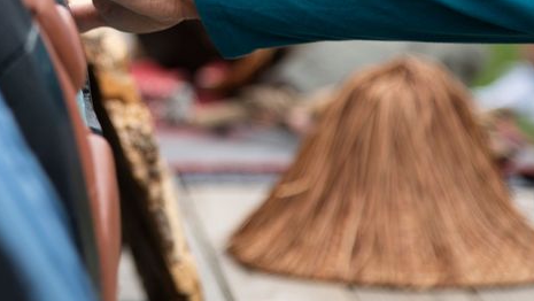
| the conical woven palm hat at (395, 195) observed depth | 2639 millimeters |
